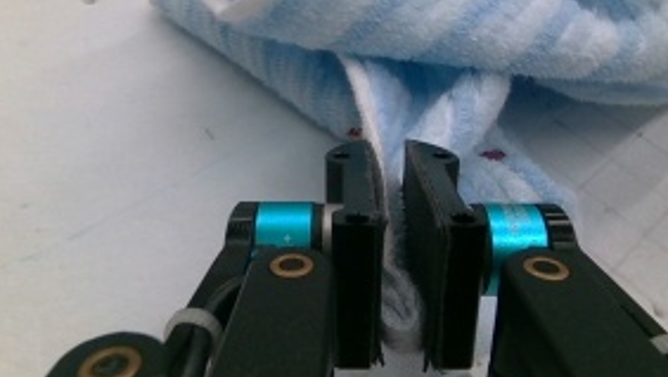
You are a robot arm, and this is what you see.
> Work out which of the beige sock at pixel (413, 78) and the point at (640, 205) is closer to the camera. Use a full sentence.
No beige sock in view, so I can't say.
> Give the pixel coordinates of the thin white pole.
I don't see any thin white pole in this image.
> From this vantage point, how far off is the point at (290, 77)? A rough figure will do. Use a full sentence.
From where the picture was taken, the point at (290, 77) is about 0.18 meters away.
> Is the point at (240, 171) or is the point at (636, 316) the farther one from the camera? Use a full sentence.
In terms of distance to the camera, between the point at (240, 171) and the point at (636, 316) the larger belongs to the point at (240, 171).
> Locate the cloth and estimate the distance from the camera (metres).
(448, 8), 0.14 meters
